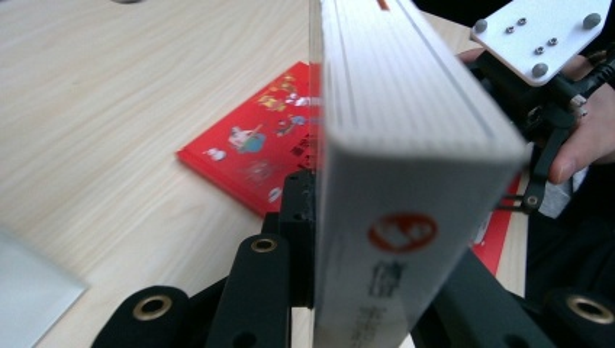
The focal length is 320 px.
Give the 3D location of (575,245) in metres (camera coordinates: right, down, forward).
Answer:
(0.288, 0.077, 0.336)

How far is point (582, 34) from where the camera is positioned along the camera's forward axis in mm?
169

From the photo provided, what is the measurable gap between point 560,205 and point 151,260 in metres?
0.533

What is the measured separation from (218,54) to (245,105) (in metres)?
0.102

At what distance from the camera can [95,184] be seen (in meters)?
0.234

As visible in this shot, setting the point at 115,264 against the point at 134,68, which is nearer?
the point at 115,264

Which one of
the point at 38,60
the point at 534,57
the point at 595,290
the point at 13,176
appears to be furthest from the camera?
the point at 38,60

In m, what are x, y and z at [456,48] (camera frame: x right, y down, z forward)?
(0.203, -0.172, 0.428)

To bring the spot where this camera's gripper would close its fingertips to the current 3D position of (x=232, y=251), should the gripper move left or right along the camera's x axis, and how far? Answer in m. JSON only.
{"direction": "left", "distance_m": 0.061}

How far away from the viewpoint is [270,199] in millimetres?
233

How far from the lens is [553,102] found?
20.5 cm

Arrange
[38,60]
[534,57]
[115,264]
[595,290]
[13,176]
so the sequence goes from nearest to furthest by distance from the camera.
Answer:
[534,57] → [115,264] → [13,176] → [595,290] → [38,60]

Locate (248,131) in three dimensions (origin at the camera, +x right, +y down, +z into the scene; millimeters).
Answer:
(-50, -37, 271)

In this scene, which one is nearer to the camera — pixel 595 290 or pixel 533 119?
pixel 533 119

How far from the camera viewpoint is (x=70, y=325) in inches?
6.98

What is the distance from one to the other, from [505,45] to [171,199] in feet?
0.805

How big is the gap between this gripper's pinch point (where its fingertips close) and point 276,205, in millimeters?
122

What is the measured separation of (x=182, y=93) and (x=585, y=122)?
33.1 cm

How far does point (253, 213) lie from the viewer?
23.6cm

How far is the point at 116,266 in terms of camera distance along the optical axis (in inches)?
7.88

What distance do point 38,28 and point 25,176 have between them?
0.697 ft

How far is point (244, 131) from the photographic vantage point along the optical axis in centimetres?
27.0

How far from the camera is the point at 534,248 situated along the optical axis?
342 millimetres

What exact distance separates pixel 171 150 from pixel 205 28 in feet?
0.646

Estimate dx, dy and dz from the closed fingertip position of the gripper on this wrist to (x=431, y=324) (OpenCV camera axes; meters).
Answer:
(0.015, 0.022, -0.052)

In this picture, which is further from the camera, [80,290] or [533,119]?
[533,119]

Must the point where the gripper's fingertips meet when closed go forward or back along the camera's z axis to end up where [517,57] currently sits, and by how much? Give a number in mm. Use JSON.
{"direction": "forward", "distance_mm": 71}
